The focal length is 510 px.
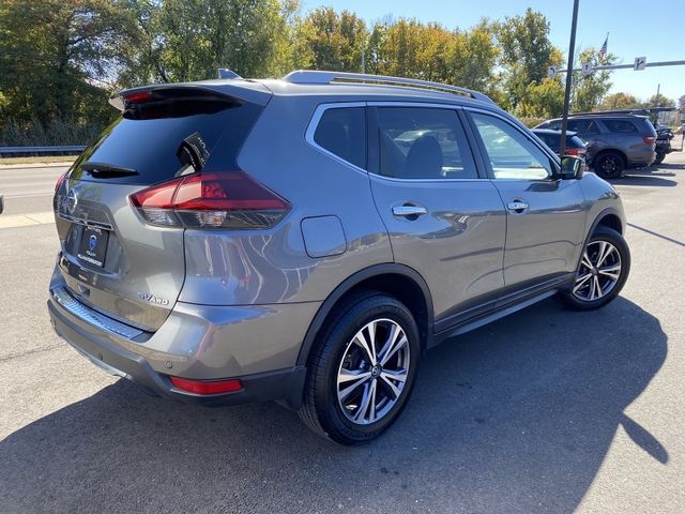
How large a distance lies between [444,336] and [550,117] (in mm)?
55721

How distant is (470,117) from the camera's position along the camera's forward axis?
3.44 metres

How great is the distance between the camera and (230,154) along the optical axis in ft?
7.17

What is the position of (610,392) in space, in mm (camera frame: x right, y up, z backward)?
(1730, -874, -3320)

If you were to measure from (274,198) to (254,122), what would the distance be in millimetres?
367

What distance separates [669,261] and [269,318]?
6219 mm

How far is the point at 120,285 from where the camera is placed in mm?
2383

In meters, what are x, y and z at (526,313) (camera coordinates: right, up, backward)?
(1.70, -0.52, -4.77)

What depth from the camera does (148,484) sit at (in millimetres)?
2418

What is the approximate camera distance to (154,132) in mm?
2510

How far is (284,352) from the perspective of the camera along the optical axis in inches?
90.6

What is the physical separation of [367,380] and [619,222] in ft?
11.2

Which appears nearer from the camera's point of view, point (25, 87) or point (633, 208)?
point (633, 208)

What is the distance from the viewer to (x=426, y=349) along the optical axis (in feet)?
10.3

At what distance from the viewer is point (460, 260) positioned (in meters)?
3.09

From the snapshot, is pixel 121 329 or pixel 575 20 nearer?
pixel 121 329

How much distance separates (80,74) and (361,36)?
3341 centimetres

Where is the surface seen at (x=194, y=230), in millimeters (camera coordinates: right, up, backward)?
(-608, 108, -2109)

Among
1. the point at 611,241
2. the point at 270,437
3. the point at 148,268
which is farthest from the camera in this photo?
the point at 611,241

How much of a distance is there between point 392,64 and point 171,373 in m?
55.7

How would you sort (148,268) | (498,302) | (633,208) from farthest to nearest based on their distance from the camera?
(633,208) → (498,302) → (148,268)

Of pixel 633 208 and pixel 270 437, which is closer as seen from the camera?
pixel 270 437

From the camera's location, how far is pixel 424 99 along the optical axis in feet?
10.4
